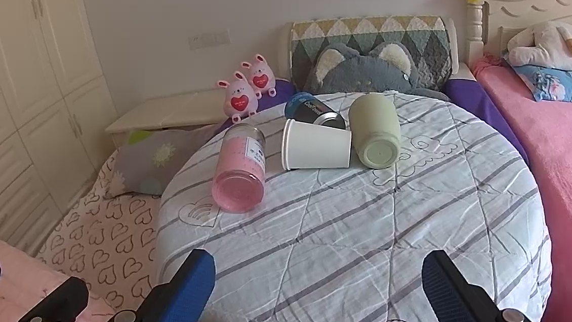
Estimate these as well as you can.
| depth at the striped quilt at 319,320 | 26 centimetres. |
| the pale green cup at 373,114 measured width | 7 centimetres. |
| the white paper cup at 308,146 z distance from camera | 42 centimetres. |
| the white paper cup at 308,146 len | 9 centimetres. |
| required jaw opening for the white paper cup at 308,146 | 6 centimetres. |
